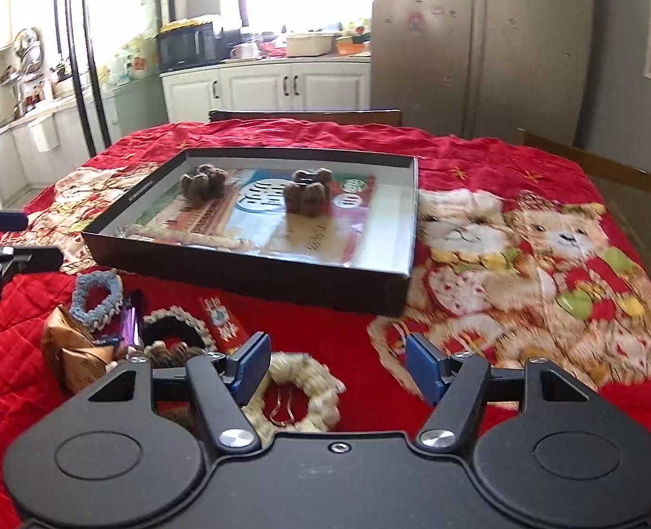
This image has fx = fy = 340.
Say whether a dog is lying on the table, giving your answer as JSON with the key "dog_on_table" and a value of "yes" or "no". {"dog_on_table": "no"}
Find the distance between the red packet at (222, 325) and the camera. ~23.5 cm
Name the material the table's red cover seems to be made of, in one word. Fabric
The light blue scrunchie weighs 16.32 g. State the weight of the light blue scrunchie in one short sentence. The light blue scrunchie weighs 16.32 g.
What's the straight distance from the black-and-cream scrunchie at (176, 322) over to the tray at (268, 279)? ~7.7 cm
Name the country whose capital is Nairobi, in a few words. Kenya, in East Africa
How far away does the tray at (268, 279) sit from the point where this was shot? ~25.2 cm
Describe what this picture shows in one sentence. A dark gripper reaches over a table with a red patterned quilted cover, where a shallow open box, hair scrunchies and small wrapped packets lie, with a kitchen behind.
